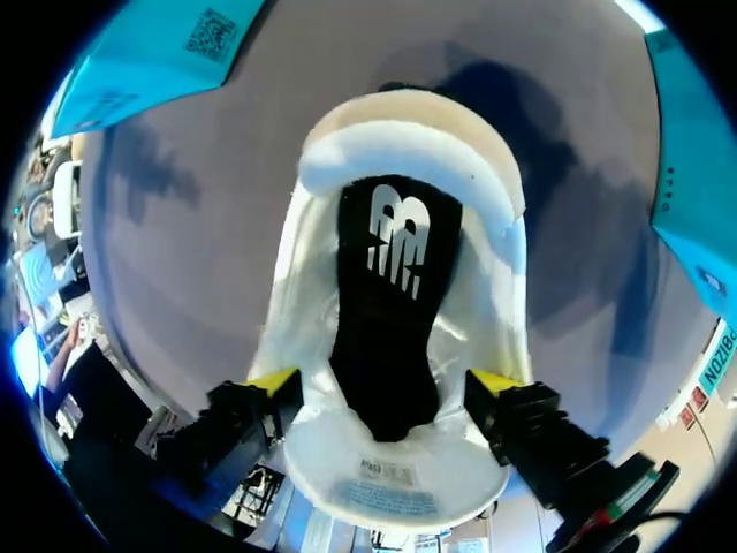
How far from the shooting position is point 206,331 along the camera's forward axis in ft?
0.72

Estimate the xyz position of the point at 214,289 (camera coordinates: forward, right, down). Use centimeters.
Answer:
(19.4, -16.5, 0.6)

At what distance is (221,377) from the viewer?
249 mm

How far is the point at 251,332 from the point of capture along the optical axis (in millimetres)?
207

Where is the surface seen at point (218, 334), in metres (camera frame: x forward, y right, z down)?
(0.217, -0.184, 0.057)

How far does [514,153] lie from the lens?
5.00 inches

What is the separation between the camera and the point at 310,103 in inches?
4.97

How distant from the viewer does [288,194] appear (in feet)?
0.50

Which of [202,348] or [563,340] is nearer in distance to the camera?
[563,340]

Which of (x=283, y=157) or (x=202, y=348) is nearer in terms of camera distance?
(x=283, y=157)

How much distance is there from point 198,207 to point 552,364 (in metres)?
0.37

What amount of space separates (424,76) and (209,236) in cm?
21.3

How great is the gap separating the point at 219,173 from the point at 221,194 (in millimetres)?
18

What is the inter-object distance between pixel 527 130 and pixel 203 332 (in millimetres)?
362

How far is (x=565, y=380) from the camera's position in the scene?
197mm

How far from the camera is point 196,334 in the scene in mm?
225

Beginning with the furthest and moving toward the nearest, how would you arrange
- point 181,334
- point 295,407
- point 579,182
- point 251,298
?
point 181,334 > point 251,298 > point 579,182 > point 295,407
